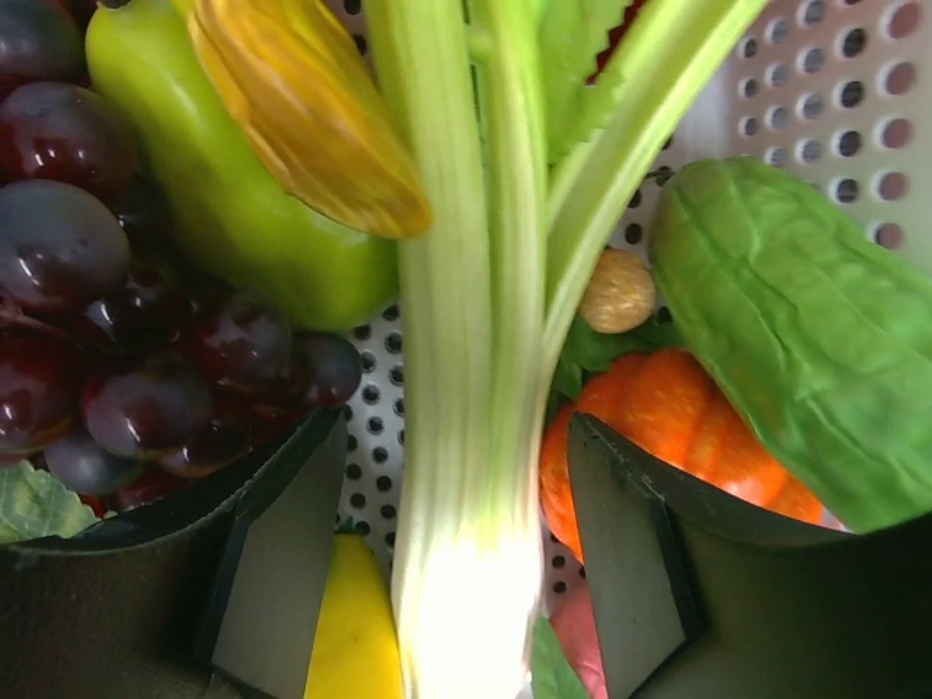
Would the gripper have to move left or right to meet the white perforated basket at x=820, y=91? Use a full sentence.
From the hand's current position, the white perforated basket is to the right.
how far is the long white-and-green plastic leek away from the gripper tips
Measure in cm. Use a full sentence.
The long white-and-green plastic leek sits 6.9 centimetres from the gripper's fingertips.
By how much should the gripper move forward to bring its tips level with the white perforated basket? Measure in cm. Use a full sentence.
The forward offset of the white perforated basket from the gripper's fingertips along the gripper's pointing direction is 6.0 centimetres.
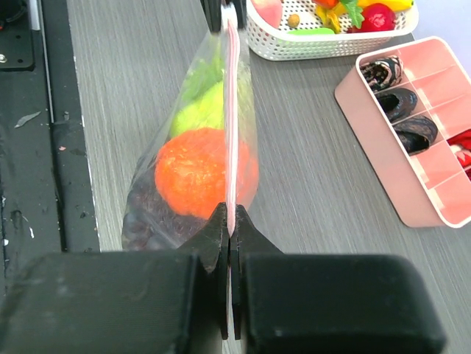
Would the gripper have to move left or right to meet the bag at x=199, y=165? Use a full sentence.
From the hand's current position, the bag is to the left.
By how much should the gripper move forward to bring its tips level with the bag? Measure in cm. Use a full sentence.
The forward offset of the bag from the gripper's fingertips along the gripper's pointing direction is 5.8 centimetres.
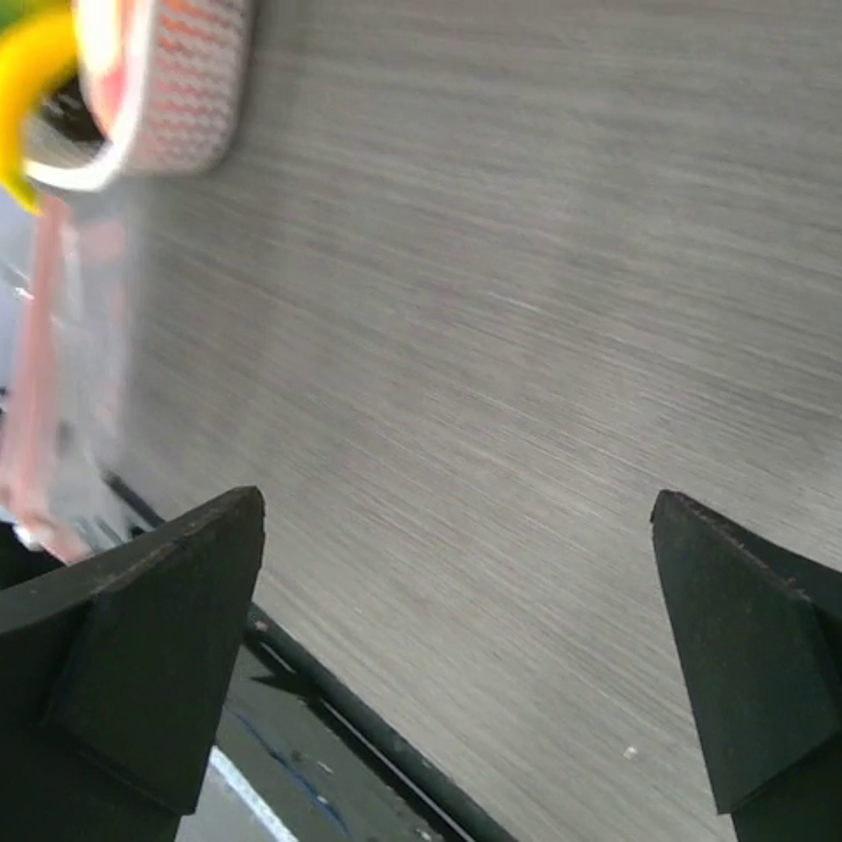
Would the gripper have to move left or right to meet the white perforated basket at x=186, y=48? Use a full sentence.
From the hand's current position, the white perforated basket is to the left.
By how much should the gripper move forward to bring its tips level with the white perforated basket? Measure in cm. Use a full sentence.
The forward offset of the white perforated basket from the gripper's fingertips along the gripper's pointing direction is 36.2 centimetres.
